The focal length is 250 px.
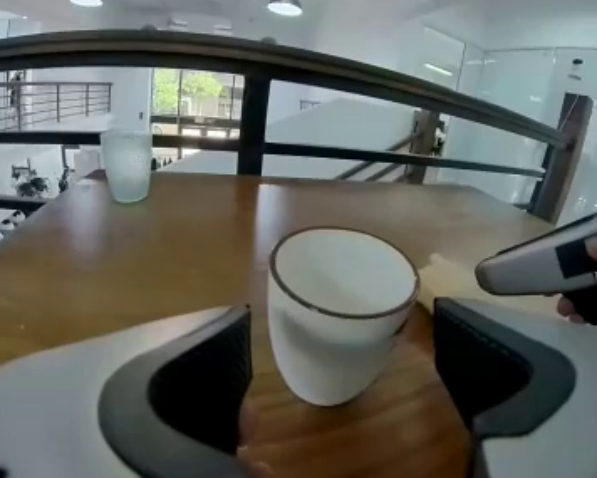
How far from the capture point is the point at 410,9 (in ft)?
6.341

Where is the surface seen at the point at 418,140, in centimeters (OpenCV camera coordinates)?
(117.1, -95.2, 217.8)

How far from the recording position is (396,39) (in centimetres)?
250.8

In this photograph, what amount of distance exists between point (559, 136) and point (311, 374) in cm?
163.7

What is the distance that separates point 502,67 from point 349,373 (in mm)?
4896

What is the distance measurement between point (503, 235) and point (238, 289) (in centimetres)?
48.2

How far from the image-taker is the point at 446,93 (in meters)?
0.604

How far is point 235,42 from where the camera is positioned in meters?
0.457

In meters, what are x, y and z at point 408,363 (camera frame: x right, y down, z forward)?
(0.082, 0.102, 0.187)

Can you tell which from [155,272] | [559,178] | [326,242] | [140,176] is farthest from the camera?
[559,178]

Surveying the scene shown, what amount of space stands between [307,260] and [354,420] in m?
0.108

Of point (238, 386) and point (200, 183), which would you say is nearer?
point (238, 386)

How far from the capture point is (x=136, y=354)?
7.4 centimetres

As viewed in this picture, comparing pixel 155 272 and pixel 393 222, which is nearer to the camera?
pixel 155 272

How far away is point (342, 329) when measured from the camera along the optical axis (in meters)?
0.109

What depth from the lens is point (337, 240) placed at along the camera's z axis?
15.3cm

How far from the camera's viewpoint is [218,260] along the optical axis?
0.942 ft

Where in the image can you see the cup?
(341, 312)
